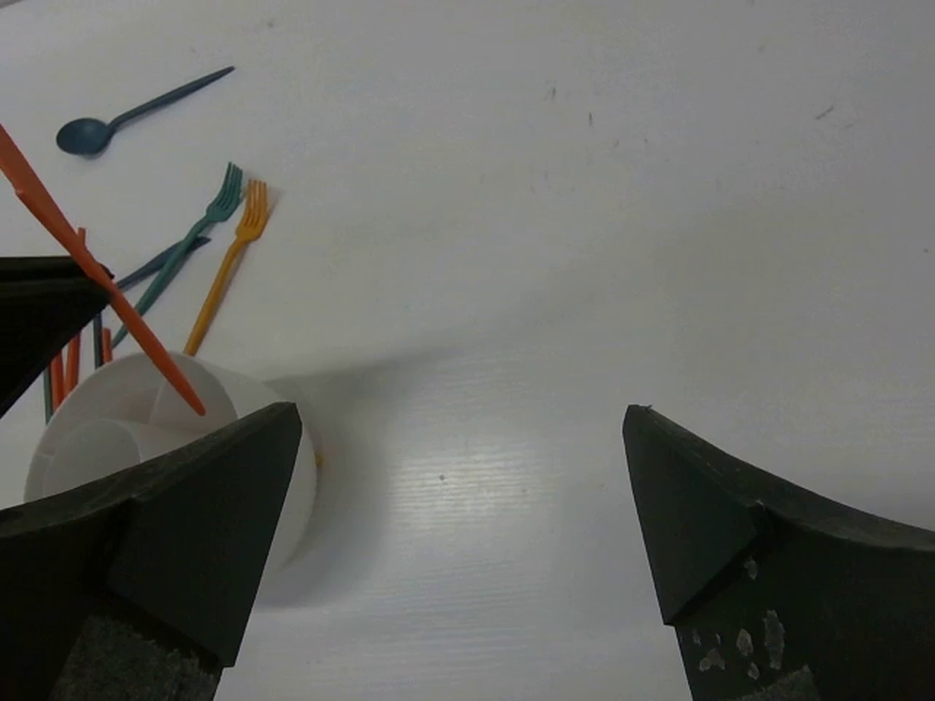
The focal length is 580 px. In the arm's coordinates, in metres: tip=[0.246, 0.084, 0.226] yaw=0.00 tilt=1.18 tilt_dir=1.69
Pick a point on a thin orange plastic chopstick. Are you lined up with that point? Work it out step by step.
Thin orange plastic chopstick: at (34, 196)
Where the gripper would land, going straight down: (575, 474)
Offset right in the picture ≈ -0.141 m
Offset up in the picture ≈ 0.076 m
Picture right, in the arm's axes = (cos(yaw), sin(yaw)) = (cos(0.00), sin(0.00)) = (1.000, 0.000)
Picture up, in the arm's axes = (-sin(yaw), cos(yaw)) = (0.000, 1.000)
Move = offset right × picture right + offset up × picture up = -0.141 × (1.000, 0.000) + 0.076 × (0.000, 1.000) = (-0.141, 0.076) m
New position = tip + move = (0.246, 0.084) + (-0.141, 0.076) = (0.105, 0.160) m
Length of the move = √((-0.141)² + 0.076²) = 0.160 m
Lined up (within 0.02 m)? 0.160 ≥ 0.02, so no
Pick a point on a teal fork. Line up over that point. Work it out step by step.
Teal fork: at (225, 203)
Where the gripper would land, going straight down: (575, 474)
Offset right in the picture ≈ -0.269 m
Offset up in the picture ≈ 0.217 m
Picture right, in the arm's axes = (cos(yaw), sin(yaw)) = (cos(0.00), sin(0.00)) = (1.000, 0.000)
Picture up, in the arm's axes = (-sin(yaw), cos(yaw)) = (0.000, 1.000)
Move = offset right × picture right + offset up × picture up = -0.269 × (1.000, 0.000) + 0.217 × (0.000, 1.000) = (-0.269, 0.217) m
New position = tip + move = (0.246, 0.084) + (-0.269, 0.217) = (-0.023, 0.301) m
Length of the move = √((-0.269)² + 0.217²) = 0.346 m
Lined up to begin with (within 0.02 m)? 0.346 ≥ 0.02, so no
